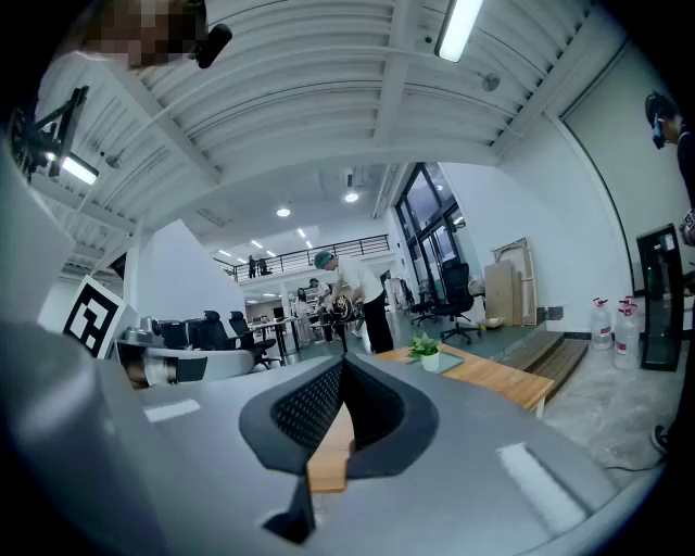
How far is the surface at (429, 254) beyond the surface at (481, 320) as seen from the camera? The surface at (429, 254) sits 9.3ft further back.
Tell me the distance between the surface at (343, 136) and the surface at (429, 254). Close to 15.2ft.
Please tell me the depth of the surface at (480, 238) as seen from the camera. Roughly 8.3ft from the viewpoint.
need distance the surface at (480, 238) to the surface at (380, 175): Approximately 14.1ft.
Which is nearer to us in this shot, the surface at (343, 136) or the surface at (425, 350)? It's the surface at (425, 350).
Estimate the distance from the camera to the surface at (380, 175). Its depth is about 17.6ft.
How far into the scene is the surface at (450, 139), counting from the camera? Maybe 5.0ft.
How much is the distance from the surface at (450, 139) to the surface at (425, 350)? approx 8.0ft
